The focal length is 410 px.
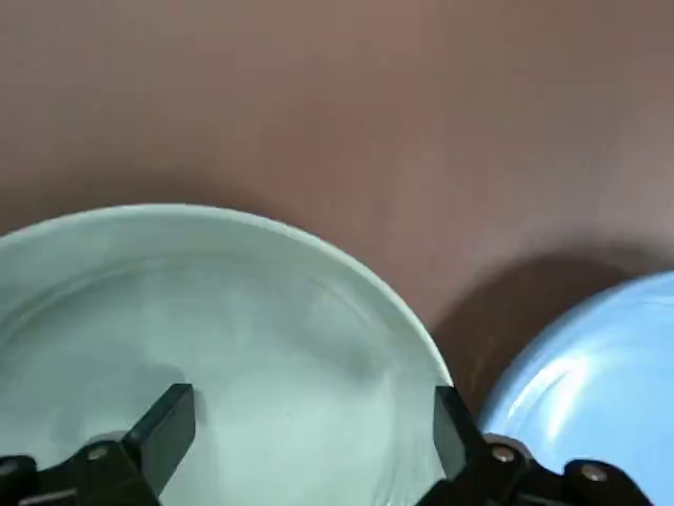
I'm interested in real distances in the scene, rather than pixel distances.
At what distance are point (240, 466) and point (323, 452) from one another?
0.104 ft

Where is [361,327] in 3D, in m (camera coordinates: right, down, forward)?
(0.008, 0.025, 0.149)

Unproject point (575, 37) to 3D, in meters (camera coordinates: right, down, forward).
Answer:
(0.094, -0.088, 0.161)

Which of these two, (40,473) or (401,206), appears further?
(401,206)

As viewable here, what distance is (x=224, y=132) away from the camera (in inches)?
5.50

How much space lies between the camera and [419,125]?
0.504ft

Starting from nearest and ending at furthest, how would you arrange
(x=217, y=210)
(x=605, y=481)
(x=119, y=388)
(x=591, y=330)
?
(x=605, y=481)
(x=217, y=210)
(x=119, y=388)
(x=591, y=330)

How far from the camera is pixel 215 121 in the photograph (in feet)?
0.455

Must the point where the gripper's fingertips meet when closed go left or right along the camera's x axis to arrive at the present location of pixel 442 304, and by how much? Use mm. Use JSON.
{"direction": "right", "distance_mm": 51}

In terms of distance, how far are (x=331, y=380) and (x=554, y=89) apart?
14.5 centimetres

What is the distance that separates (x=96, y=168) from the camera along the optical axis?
0.437 ft

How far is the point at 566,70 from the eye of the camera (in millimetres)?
162

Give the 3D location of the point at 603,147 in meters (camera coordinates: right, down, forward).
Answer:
(0.112, -0.047, 0.171)

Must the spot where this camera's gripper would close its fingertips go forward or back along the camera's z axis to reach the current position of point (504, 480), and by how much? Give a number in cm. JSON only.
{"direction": "back", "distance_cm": 7.0}

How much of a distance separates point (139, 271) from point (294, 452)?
88mm

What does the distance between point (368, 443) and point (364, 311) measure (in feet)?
0.178

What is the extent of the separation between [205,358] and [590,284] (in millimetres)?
164

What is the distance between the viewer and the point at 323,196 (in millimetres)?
150

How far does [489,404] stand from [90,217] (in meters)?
0.154

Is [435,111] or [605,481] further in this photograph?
[435,111]

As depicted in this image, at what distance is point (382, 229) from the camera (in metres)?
0.157

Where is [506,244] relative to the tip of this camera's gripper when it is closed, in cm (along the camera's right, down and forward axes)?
(7.7, -5.7, 1.3)

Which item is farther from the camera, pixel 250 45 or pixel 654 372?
pixel 654 372

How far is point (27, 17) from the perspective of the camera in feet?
0.404

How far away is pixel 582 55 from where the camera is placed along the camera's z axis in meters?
0.163

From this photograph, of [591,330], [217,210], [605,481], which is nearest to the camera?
[605,481]

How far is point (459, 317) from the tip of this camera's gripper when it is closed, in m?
0.065
